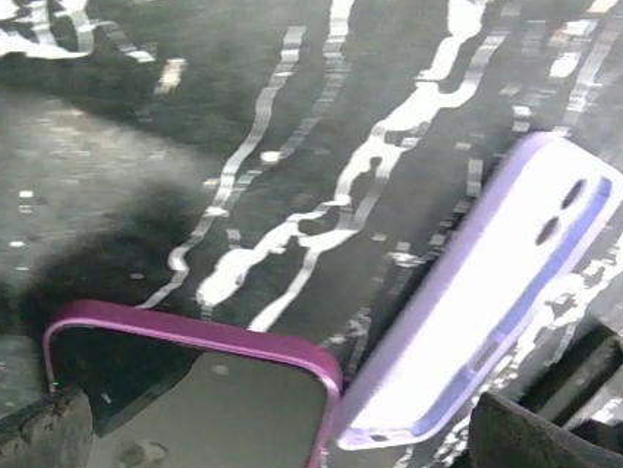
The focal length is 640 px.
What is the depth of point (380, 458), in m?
0.340
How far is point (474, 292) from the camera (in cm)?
26.8
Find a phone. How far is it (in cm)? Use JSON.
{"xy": [547, 203], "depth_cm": 25.4}
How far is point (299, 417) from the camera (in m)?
0.161
